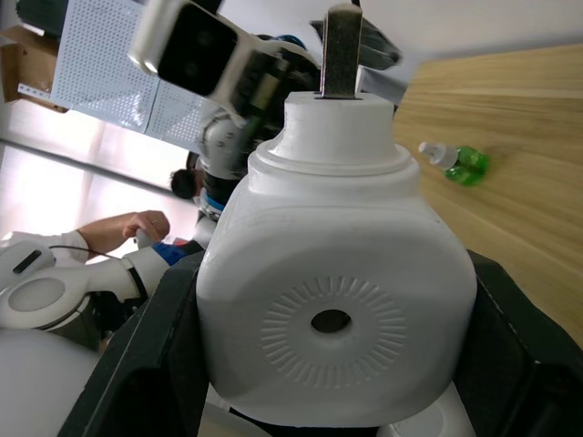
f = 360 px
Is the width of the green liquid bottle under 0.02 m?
no

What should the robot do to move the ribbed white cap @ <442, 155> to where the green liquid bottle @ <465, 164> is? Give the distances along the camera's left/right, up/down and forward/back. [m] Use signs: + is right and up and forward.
[0.028, -0.009, 0.004]

